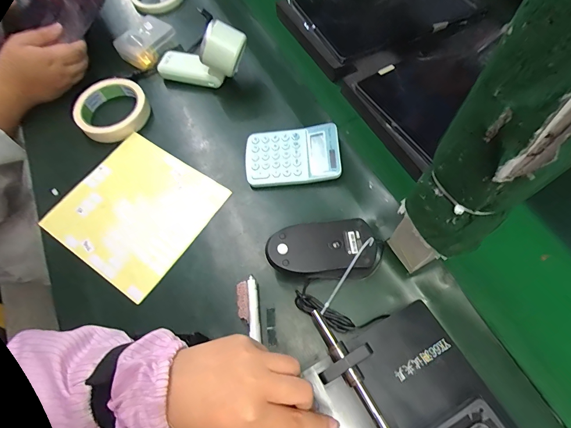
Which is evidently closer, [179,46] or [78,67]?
[78,67]

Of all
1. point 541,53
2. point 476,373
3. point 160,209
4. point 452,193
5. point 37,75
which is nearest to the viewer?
point 541,53

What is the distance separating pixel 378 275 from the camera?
35.7cm

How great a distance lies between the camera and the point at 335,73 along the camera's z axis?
0.50 metres

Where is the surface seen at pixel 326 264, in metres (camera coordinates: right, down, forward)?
(0.041, 0.051, 0.337)

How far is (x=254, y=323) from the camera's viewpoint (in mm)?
338

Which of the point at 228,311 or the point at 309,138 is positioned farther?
the point at 309,138

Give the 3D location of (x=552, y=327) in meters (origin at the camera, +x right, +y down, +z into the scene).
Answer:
(0.292, 0.124, 0.366)

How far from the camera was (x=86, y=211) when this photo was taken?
41.1cm

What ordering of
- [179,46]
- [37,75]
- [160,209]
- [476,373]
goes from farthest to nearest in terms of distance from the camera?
[179,46], [37,75], [160,209], [476,373]

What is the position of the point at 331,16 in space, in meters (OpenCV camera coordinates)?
(0.073, -0.312, 0.527)

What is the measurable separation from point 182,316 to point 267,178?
0.18 meters

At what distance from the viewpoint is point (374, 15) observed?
1.708 ft

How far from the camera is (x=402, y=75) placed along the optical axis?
45.9 centimetres

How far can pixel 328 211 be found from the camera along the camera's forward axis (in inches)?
15.82

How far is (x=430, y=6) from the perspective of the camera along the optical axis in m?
0.52

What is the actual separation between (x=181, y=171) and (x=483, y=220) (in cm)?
34.2

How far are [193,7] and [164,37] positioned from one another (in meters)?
0.14

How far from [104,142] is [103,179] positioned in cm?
5.6

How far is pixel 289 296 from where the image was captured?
0.36m

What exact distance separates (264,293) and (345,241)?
105 mm

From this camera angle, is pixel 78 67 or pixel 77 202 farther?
pixel 78 67

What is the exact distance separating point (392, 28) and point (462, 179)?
0.40 m
